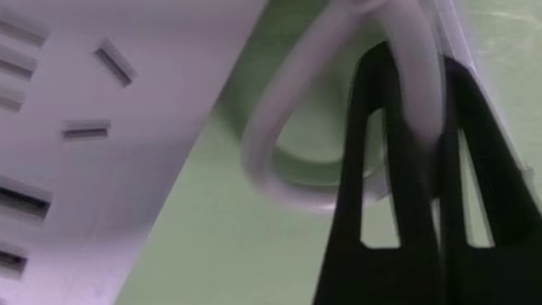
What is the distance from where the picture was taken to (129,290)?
0.167 m

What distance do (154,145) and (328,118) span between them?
0.039 metres

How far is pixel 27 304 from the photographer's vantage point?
14.7 centimetres

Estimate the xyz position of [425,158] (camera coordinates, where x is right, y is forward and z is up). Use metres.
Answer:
(0.034, 0.128, -0.001)

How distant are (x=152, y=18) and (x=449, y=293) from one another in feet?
0.246

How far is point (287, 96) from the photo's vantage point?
0.424 feet

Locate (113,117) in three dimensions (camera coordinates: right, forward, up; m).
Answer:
(-0.032, 0.130, 0.008)

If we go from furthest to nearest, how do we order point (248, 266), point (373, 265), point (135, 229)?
1. point (248, 266)
2. point (135, 229)
3. point (373, 265)

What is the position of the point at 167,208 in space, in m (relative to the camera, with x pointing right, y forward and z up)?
(-0.024, 0.153, -0.013)

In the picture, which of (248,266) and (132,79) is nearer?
(132,79)

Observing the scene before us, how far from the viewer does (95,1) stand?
0.379ft

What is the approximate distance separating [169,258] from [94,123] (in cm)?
4.8

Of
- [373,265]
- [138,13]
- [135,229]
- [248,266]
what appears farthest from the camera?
[248,266]

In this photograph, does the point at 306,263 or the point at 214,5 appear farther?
the point at 306,263

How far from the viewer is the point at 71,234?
137 mm

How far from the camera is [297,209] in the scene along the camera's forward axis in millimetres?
150

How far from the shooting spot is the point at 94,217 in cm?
13.5

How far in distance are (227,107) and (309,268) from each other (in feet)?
0.176

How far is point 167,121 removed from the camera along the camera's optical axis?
0.131m

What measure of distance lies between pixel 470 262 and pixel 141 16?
7.6 centimetres

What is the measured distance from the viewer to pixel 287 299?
17.1cm

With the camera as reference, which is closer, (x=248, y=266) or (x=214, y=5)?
(x=214, y=5)

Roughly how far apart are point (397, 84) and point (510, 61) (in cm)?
2.7
